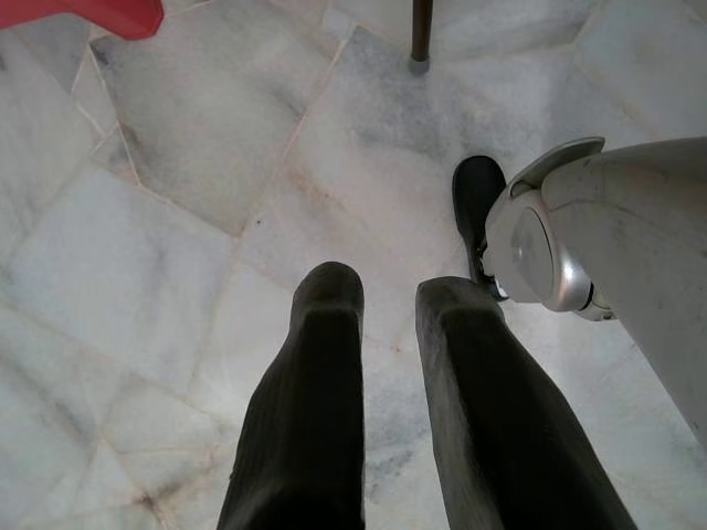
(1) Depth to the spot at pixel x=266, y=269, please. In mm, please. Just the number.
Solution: 661
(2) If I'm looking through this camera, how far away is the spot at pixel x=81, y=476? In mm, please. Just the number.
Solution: 783
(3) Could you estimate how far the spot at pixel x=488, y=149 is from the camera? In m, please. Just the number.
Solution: 0.597
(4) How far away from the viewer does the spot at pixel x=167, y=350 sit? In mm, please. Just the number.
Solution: 707
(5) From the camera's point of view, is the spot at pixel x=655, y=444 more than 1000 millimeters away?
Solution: no
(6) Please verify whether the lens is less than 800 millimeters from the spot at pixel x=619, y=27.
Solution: yes
